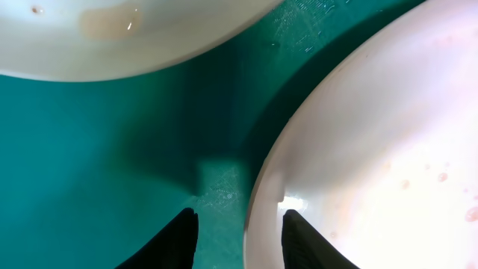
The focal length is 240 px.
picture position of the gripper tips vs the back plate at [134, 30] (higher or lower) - lower
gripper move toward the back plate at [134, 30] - left 3.4 cm, up 6.8 cm, forward 1.7 cm
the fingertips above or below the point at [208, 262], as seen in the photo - above
